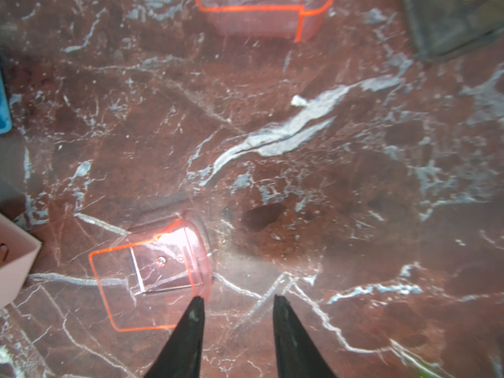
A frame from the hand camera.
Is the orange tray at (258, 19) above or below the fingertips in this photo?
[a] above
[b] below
[a] above
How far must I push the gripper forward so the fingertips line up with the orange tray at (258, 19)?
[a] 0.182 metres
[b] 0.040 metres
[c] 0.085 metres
[c] 0.085 metres
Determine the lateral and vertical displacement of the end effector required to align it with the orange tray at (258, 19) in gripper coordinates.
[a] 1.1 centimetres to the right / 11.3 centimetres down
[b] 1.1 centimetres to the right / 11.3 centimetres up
[b] 1.1 centimetres to the right / 11.3 centimetres up
